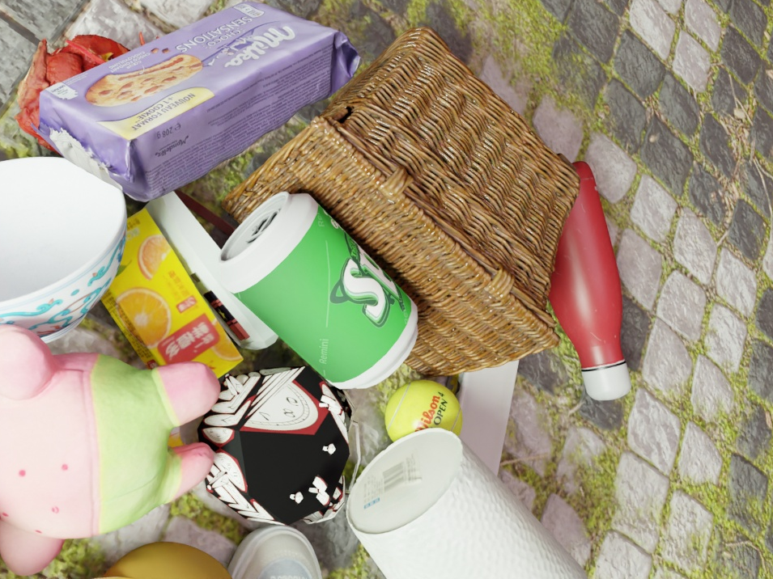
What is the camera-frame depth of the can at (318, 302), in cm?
53.8
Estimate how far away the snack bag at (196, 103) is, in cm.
48.6
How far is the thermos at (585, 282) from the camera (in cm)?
75.1
